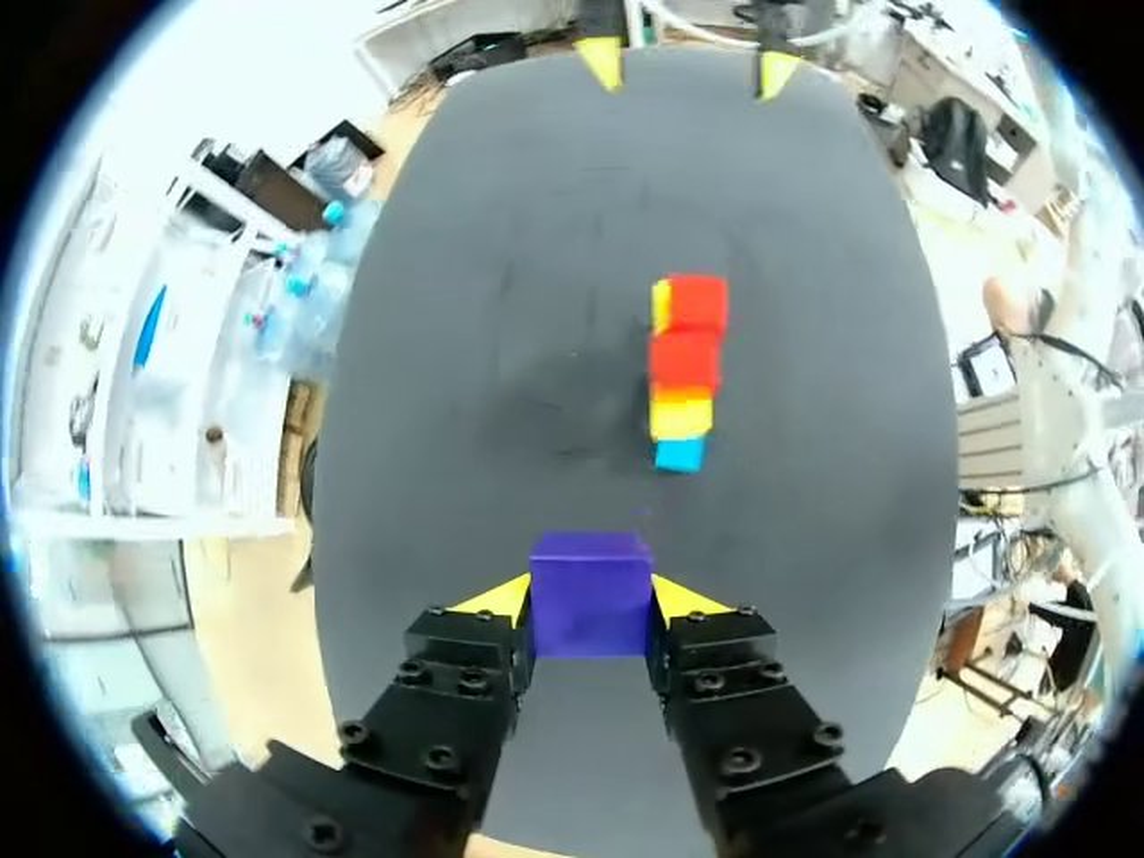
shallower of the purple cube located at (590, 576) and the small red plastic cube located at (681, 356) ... The purple cube
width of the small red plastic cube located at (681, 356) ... 3.4 cm
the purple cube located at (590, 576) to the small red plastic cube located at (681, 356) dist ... 12.2 cm
